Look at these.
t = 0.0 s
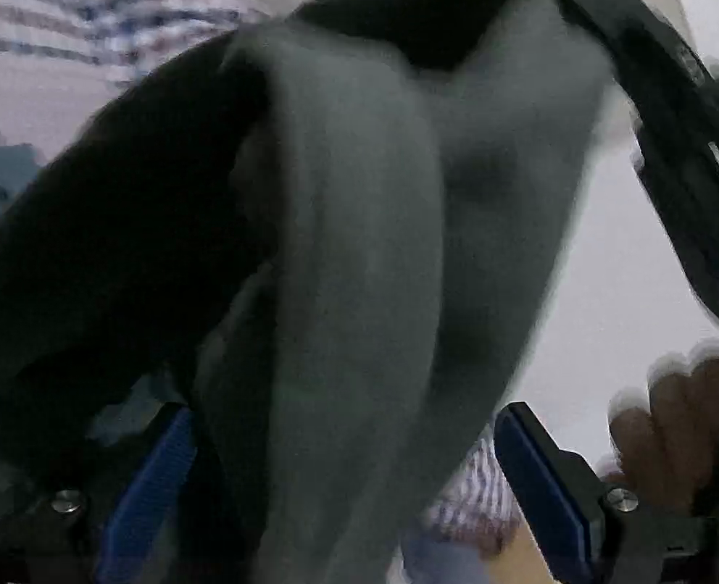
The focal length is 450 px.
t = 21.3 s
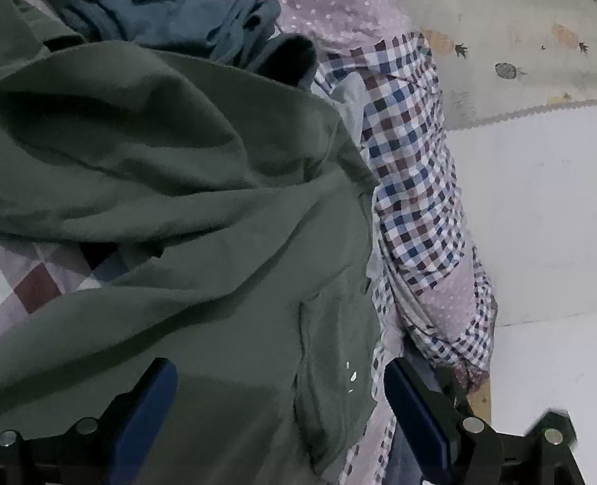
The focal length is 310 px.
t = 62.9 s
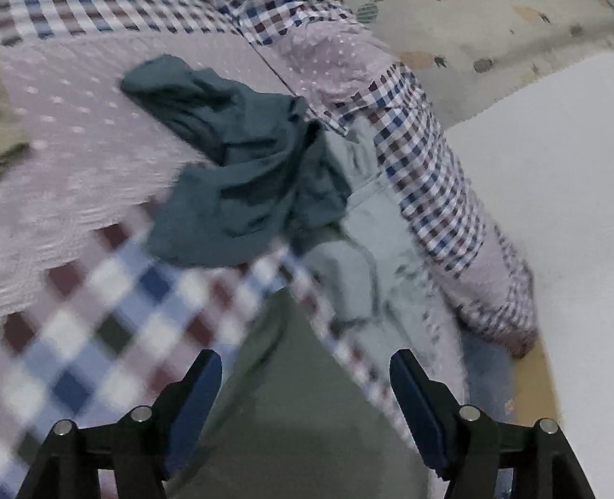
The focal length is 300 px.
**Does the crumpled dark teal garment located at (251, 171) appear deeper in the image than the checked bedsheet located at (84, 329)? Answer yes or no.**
Yes

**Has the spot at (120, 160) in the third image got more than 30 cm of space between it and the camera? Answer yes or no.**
No

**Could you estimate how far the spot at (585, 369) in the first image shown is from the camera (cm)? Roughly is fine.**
That's 155 cm.

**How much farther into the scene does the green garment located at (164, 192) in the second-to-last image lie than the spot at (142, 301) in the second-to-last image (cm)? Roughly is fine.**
About 5 cm.

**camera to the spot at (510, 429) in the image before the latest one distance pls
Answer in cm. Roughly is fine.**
The spot at (510, 429) in the image before the latest one sits about 92 cm away.

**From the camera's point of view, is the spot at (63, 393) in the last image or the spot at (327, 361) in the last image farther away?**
The spot at (327, 361) in the last image lies farther out.

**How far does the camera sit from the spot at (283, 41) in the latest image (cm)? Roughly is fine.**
Maybe 57 cm.

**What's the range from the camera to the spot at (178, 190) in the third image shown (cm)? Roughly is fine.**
That's 24 cm.

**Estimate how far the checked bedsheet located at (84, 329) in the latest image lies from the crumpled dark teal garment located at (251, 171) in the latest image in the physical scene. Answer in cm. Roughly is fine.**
Best guess: 21 cm.

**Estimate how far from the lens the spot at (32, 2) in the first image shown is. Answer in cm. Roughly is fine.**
Somewhere near 33 cm.

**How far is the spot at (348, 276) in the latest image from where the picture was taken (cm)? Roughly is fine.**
Around 36 cm.

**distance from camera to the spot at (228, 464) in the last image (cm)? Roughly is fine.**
Depth: 16 cm.

